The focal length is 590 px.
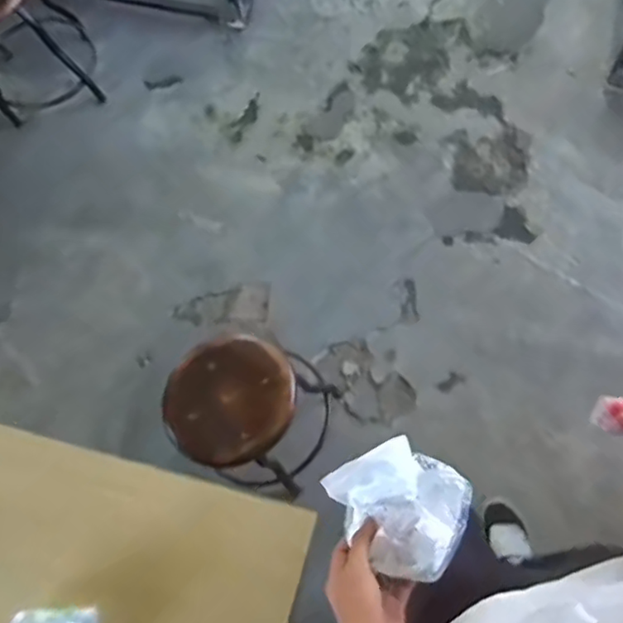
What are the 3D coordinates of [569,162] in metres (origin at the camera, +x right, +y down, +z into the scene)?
(0.717, -0.413, 1.537)

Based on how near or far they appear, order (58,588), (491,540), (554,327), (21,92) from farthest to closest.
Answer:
(21,92), (554,327), (491,540), (58,588)

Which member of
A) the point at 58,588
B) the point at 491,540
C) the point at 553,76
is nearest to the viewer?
the point at 58,588

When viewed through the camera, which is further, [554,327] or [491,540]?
[554,327]

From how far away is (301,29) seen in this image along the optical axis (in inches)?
71.62

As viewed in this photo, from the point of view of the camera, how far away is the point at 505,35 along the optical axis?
5.563 feet

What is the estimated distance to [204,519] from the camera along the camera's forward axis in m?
1.01

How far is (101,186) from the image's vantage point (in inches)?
68.59

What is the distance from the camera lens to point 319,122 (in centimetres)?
172.2

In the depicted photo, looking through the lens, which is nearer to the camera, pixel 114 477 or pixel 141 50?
pixel 114 477

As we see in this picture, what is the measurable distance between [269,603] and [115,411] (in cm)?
73.0

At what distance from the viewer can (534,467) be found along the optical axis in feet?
4.54

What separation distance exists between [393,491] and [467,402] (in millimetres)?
907

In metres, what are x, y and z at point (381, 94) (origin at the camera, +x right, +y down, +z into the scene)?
(0.210, -0.646, 1.708)

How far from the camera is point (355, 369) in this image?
151.8cm

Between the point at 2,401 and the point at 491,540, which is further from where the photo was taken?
the point at 2,401

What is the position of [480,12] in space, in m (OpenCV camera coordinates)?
(0.526, -0.936, 1.730)

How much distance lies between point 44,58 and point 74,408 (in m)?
1.05

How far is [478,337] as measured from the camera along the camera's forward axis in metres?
1.51

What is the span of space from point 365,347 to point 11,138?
1.20 metres

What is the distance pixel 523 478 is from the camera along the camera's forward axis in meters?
1.39

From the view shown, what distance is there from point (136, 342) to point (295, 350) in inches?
16.14

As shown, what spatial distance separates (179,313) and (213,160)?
44.4 cm
